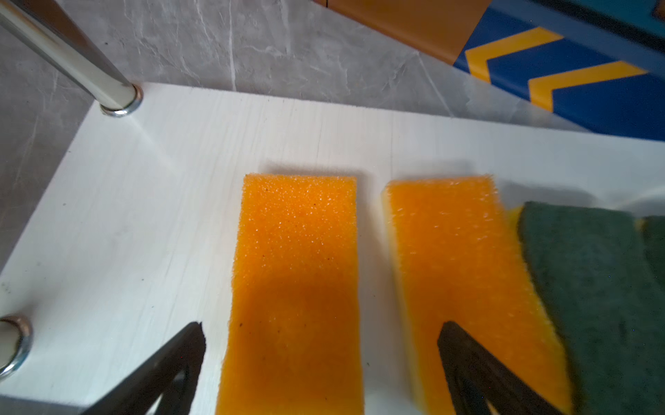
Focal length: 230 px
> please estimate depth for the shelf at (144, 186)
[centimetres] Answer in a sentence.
The distance between the lens and the shelf at (144, 186) is 16.1 centimetres.
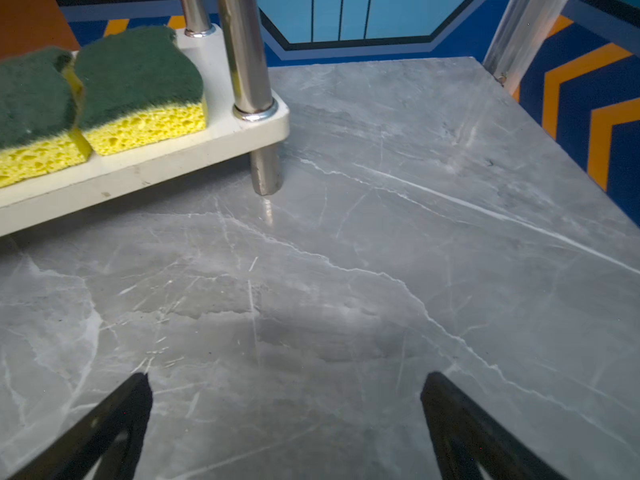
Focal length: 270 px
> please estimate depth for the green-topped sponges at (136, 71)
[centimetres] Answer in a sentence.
The distance between the lens and the green-topped sponges at (136, 71) is 14.8 centimetres.
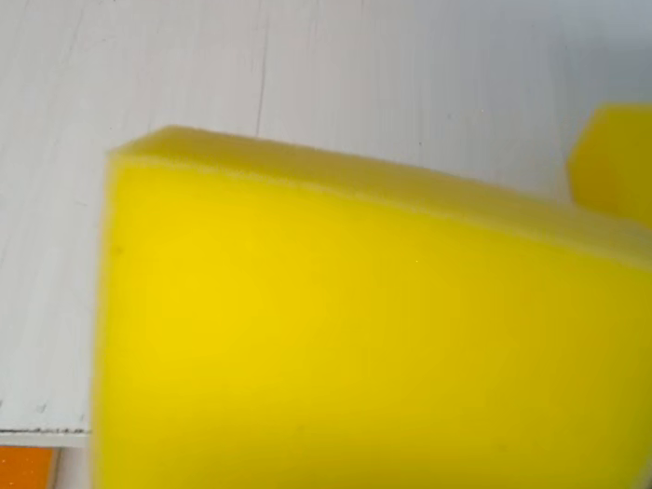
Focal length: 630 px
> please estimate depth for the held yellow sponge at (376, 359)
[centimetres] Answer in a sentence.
The distance between the lens and the held yellow sponge at (376, 359) is 7.2 centimetres.
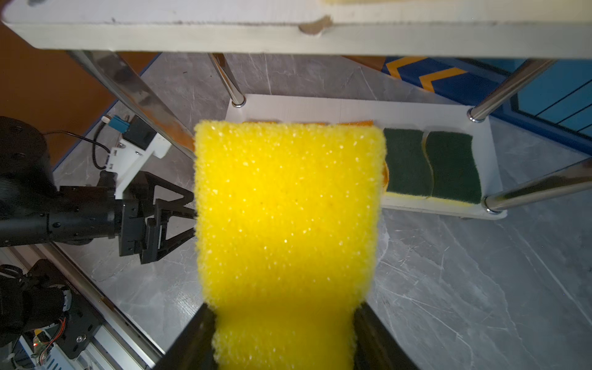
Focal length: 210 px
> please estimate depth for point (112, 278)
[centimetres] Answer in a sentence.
The distance between the lens and point (112, 278) is 42.0 centimetres.
